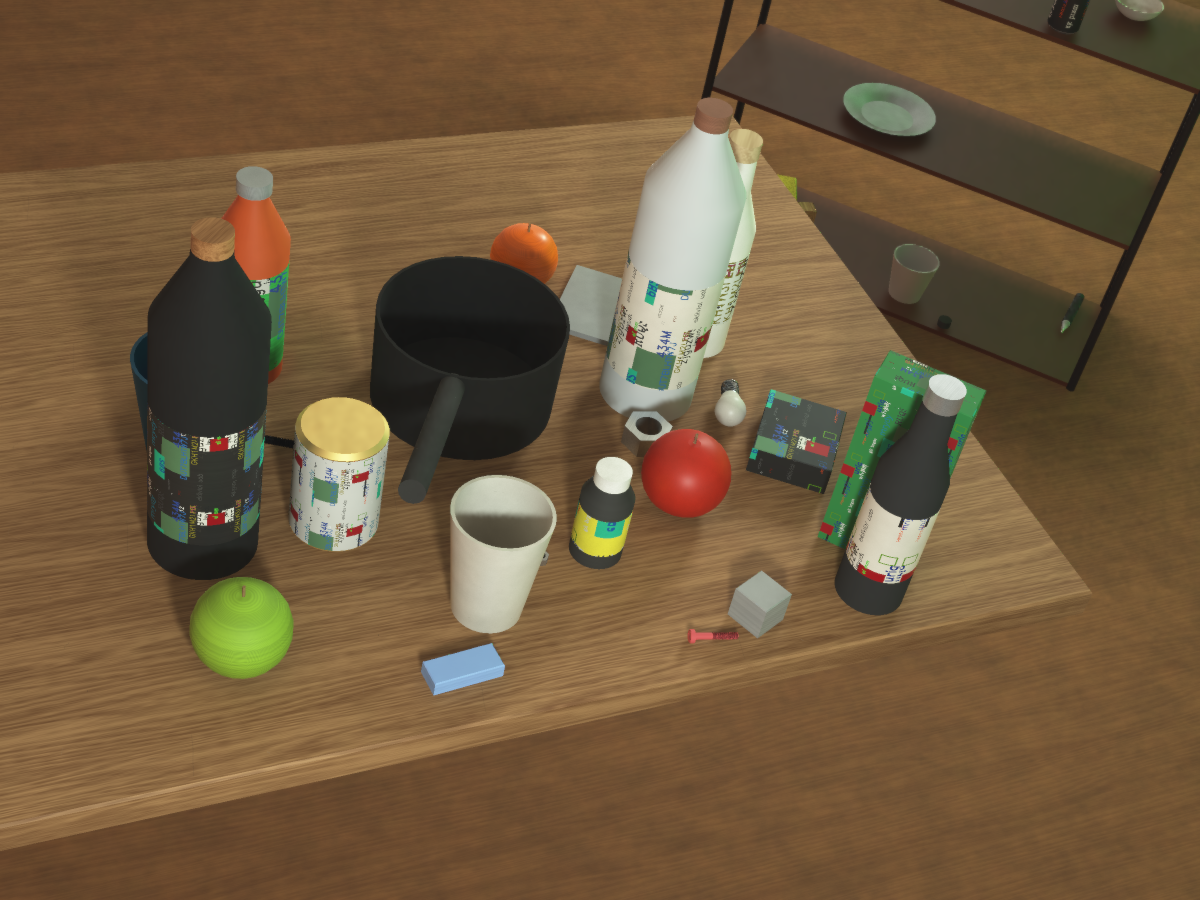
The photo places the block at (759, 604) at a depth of 149 cm.
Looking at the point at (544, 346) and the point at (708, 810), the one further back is the point at (708, 810).
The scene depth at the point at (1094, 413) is 331 cm.
